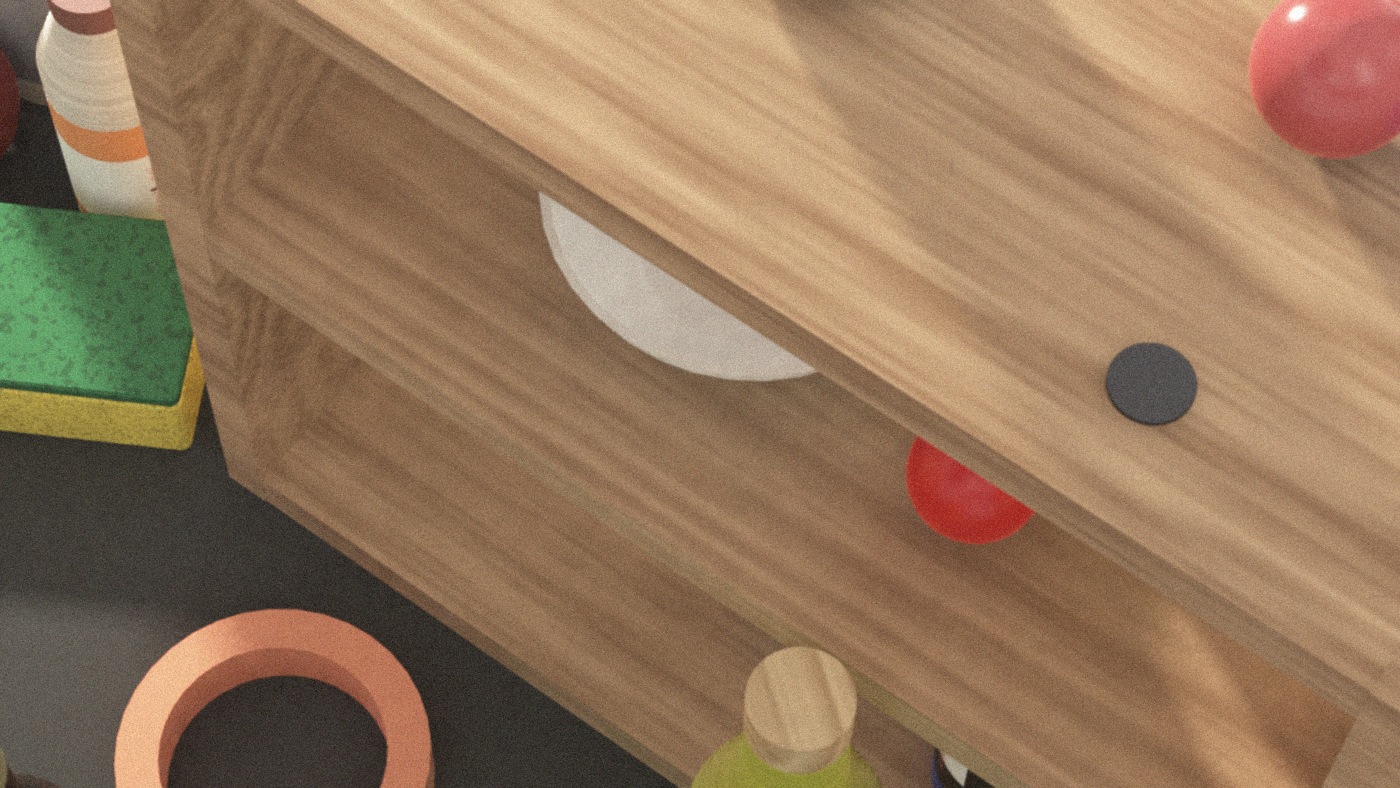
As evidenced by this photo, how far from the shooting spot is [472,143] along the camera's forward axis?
833 mm

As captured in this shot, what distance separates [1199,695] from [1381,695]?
187 mm

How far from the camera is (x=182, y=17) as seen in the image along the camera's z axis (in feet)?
3.002

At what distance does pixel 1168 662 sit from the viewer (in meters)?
0.942

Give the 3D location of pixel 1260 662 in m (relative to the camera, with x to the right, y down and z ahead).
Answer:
(0.159, 0.076, 0.942)

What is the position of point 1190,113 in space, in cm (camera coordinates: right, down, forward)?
(12.2, -6.9, 82.4)

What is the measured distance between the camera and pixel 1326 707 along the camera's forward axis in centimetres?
93.6

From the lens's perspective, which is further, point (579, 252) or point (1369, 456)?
point (579, 252)

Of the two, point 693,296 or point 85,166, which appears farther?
point 85,166

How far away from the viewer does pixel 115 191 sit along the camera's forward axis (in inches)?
46.18

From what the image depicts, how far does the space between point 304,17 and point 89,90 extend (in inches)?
11.80

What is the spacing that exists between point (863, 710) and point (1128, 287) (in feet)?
1.141

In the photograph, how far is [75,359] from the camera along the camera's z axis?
1.149 m

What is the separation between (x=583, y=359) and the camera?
98.4 centimetres

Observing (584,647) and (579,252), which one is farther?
(584,647)

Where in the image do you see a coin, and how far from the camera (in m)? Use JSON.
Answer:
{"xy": [1151, 384], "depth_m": 0.786}

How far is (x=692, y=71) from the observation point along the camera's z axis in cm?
82.7

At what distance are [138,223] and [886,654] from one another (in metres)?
0.368
